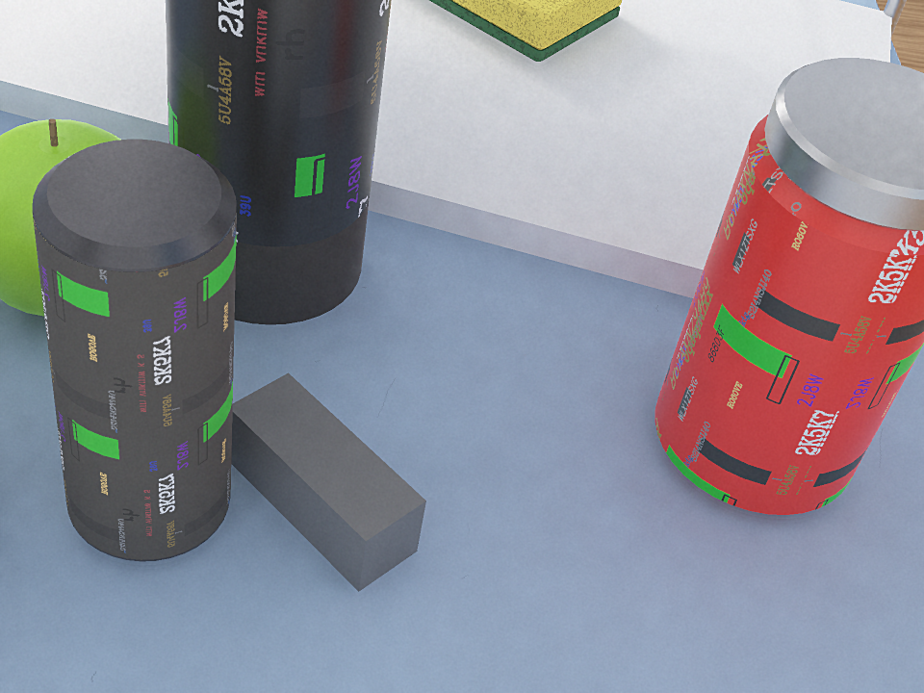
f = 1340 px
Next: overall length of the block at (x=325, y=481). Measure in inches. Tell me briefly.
About 3.0 inches.
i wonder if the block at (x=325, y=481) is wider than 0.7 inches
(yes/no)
yes
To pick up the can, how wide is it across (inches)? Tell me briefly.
Roughly 2.0 inches.
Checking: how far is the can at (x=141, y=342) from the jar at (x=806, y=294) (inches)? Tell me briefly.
~7.7 inches
